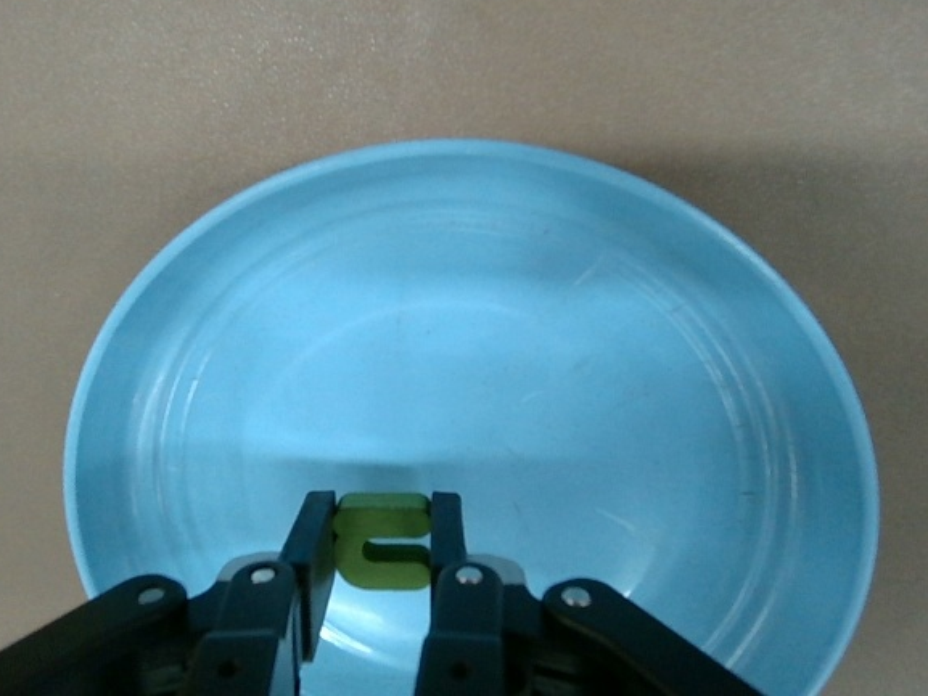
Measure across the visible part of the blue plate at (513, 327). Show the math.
Physical size ≈ 17.6 cm
Edge pixels: (99, 339), (871, 452)
Size in the image = √((871 − 99)² + (452 − 339)²) = 780 px
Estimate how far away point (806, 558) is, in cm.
15.4
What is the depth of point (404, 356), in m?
0.164
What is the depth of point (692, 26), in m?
0.141
